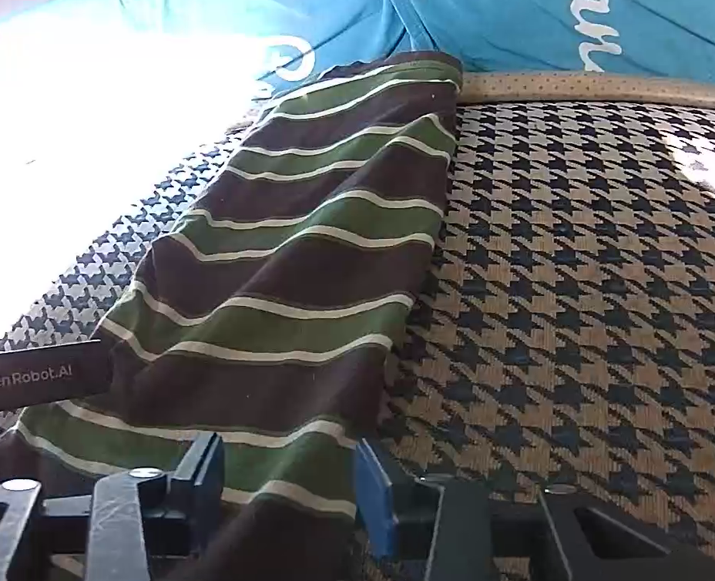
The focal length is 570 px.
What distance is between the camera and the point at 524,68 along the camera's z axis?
44.6 centimetres

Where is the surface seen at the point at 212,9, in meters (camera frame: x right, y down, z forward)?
(-0.130, -0.268, 0.486)

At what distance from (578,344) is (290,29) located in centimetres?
38.1

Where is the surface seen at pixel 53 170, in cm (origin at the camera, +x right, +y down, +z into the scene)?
(-30.8, -12.7, 52.2)

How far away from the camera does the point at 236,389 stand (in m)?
0.253

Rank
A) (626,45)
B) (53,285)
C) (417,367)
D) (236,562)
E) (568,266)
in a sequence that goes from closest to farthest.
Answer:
(236,562) < (417,367) < (568,266) < (53,285) < (626,45)

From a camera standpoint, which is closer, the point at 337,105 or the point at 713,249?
the point at 713,249

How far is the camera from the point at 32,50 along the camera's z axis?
539 millimetres

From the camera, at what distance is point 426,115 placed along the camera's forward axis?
1.196 ft

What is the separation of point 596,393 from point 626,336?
37 mm

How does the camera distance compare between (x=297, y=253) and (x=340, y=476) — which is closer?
(x=340, y=476)

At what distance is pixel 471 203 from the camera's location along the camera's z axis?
1.121 feet

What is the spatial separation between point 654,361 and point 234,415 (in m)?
0.191

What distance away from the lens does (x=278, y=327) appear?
0.277 metres

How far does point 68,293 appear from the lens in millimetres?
358

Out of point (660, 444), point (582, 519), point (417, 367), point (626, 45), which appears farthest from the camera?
point (626, 45)

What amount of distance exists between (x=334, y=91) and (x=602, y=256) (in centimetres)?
24.2

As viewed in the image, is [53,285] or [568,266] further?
[53,285]

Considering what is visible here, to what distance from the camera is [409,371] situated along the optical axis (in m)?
0.257

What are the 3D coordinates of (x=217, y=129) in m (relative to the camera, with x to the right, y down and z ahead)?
(-0.125, -0.148, 0.500)

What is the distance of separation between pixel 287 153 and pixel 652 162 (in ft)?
0.826

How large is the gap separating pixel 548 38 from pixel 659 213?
208 mm

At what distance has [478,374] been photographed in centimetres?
25.0
